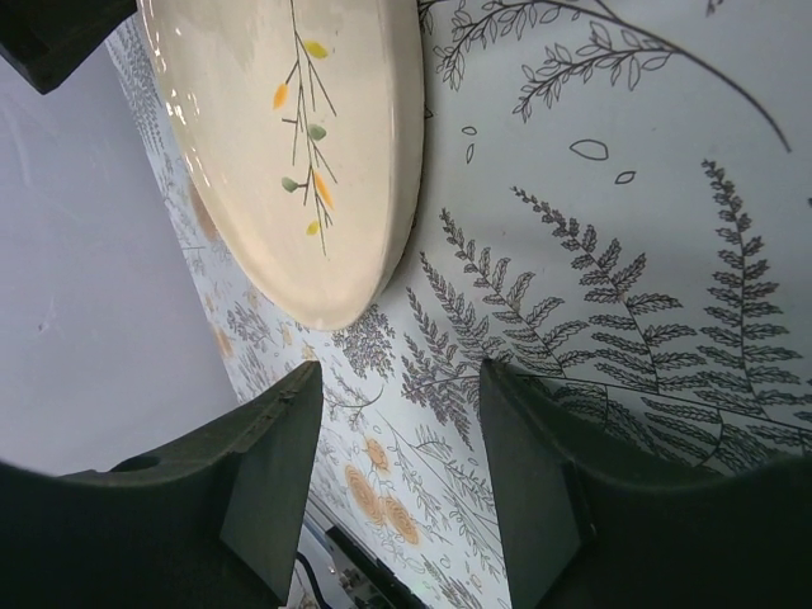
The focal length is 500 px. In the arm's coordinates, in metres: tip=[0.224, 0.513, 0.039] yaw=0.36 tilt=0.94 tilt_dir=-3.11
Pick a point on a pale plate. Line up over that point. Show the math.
Pale plate: pixel (294, 95)
Where the gripper would land: (457, 345)
Error right in the image ≈ -0.080 m
Error up in the image ≈ 0.063 m
Image right, in the arm's axes = (cos(yaw), sin(yaw)) = (cos(0.36), sin(0.36)) = (0.936, 0.352)
Image up, in the arm's axes = (-sin(yaw), cos(yaw)) = (-0.352, 0.936)
Move = error right * image right + error up * image up = -0.080 * (0.936, 0.352) + 0.063 * (-0.352, 0.936) = (-0.097, 0.031) m
New position = tip + move = (0.224, 0.513) + (-0.097, 0.031) = (0.127, 0.544) m
Distance to move = sqrt((-0.097)^2 + 0.031^2) = 0.102 m
Lined up before moving (within 0.02 m)? 0.102 >= 0.02, so no
